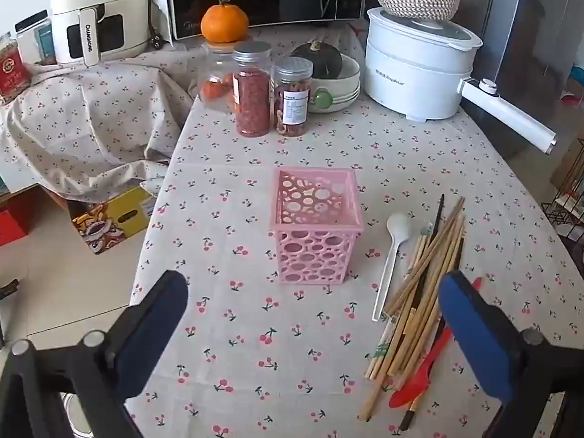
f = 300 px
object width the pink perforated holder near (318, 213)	7 cm
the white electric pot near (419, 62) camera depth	46 cm
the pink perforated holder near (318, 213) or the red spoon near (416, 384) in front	The red spoon
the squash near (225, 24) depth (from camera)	43 cm
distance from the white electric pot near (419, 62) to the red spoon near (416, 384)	47 cm
